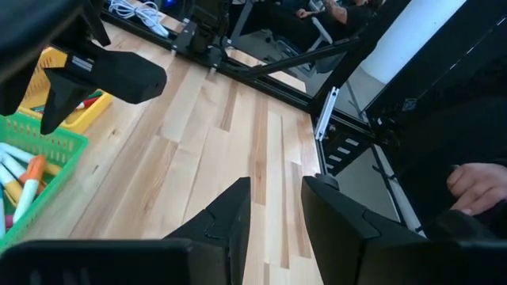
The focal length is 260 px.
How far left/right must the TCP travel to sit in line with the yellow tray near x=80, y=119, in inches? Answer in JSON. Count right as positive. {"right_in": -9.5}
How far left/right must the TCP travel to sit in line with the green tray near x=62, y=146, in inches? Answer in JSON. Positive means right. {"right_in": -10.2}
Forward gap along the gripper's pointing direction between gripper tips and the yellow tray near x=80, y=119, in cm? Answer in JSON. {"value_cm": 23.0}
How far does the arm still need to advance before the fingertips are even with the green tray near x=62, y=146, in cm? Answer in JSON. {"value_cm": 20.8}
